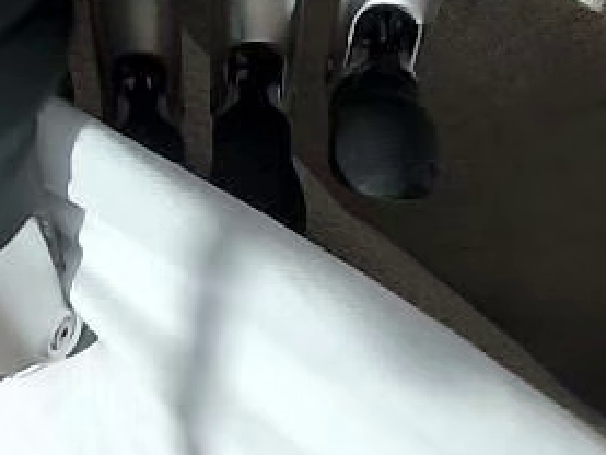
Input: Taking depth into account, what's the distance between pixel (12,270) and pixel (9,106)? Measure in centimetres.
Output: Looks like 2.6cm.
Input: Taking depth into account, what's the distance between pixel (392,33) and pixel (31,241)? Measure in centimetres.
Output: Looks like 7.3cm.
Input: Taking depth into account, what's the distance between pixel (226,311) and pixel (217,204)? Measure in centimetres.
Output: Looks like 1.5cm.
